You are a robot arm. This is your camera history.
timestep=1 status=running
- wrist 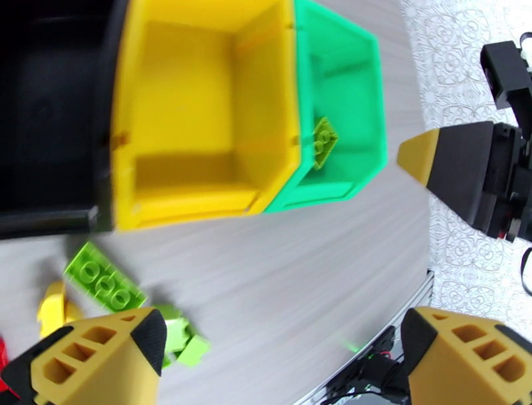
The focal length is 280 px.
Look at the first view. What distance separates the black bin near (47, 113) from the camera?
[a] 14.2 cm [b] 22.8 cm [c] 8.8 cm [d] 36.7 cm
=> [a]
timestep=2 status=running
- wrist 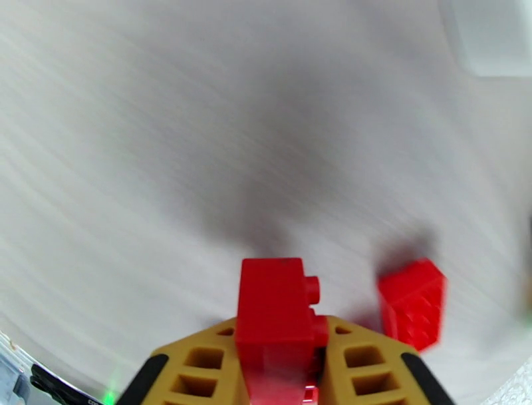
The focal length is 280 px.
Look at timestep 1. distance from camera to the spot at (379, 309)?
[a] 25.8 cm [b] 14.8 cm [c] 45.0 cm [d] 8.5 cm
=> [c]
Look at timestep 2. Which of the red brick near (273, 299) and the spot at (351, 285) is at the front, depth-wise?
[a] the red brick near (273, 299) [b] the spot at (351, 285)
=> [a]
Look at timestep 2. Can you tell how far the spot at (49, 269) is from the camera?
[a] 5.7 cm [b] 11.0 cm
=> [b]
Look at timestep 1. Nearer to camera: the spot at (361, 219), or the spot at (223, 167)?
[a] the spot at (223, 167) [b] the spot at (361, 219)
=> [a]
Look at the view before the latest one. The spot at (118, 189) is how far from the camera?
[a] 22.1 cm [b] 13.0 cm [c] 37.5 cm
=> [b]
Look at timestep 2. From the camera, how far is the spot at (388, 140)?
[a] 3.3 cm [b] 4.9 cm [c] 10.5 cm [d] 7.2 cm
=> [c]
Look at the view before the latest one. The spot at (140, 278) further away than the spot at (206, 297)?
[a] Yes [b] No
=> [b]
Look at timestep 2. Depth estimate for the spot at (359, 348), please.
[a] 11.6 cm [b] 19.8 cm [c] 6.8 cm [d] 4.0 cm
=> [c]
